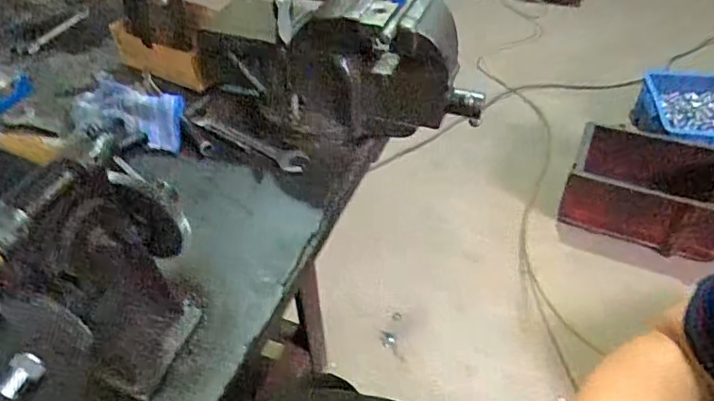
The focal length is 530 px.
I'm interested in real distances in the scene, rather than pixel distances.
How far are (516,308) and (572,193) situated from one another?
1.022 feet

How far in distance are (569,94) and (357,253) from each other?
109.7cm

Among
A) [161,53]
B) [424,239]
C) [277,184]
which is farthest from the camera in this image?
[424,239]

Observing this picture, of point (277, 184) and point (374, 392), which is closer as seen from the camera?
point (277, 184)

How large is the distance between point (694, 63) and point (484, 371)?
182.2 centimetres

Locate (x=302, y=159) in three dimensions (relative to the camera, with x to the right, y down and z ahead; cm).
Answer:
(-6.1, -4.5, 59.7)

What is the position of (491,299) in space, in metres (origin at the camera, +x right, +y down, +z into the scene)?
(0.309, 0.228, 1.231)

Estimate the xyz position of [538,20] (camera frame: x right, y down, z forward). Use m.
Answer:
(0.721, -0.717, 2.121)

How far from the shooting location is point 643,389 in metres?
0.333

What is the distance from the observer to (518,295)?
4.070 ft

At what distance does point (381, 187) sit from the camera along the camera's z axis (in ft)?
4.218

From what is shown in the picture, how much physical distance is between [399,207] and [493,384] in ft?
1.465

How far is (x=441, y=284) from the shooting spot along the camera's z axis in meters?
1.229

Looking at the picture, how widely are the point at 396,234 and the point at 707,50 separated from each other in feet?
5.915

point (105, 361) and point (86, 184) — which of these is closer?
point (86, 184)

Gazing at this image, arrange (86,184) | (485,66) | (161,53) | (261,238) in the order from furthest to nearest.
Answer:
1. (485,66)
2. (161,53)
3. (261,238)
4. (86,184)

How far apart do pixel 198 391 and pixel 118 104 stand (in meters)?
0.370

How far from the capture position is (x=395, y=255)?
1.212 meters

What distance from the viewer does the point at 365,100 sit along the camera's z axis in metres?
0.609

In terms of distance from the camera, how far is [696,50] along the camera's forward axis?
2.161m

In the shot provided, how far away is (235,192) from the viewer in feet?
1.861

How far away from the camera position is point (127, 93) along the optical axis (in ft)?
2.092

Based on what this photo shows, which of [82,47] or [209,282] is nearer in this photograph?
[209,282]
